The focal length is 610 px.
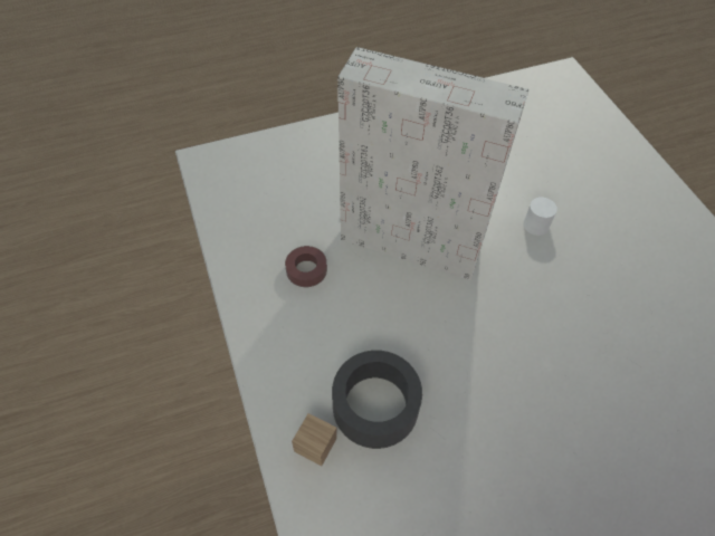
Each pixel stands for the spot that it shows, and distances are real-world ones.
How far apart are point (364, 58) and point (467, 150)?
6.09 inches

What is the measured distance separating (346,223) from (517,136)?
37.1cm

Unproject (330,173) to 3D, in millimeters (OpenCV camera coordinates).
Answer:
(-44, -153, 985)

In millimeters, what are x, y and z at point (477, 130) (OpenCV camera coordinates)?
(129, -148, 652)

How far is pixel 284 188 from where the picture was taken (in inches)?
38.05

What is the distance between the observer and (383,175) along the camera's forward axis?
76.3 cm

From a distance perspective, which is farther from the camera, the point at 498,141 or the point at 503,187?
the point at 503,187

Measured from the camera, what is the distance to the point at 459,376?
0.786m

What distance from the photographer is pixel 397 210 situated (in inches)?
31.76

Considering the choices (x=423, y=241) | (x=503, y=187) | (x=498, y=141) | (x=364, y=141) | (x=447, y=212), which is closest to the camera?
(x=498, y=141)

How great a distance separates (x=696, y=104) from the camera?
248.2 centimetres

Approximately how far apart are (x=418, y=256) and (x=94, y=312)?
1.380m

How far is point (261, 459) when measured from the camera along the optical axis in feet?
2.371

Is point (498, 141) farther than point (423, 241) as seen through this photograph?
No

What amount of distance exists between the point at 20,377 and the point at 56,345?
0.129m

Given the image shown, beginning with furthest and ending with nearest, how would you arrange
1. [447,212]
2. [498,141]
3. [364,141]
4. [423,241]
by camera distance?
[423,241] → [447,212] → [364,141] → [498,141]

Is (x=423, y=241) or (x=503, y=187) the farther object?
(x=503, y=187)

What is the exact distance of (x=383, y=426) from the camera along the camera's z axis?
0.698m

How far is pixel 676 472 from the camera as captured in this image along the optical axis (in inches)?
28.33

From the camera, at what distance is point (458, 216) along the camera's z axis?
0.771m

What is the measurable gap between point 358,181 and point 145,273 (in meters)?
1.385

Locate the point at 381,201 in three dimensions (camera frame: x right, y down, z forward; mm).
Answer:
(32, -88, 804)

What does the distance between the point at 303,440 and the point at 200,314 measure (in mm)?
1274
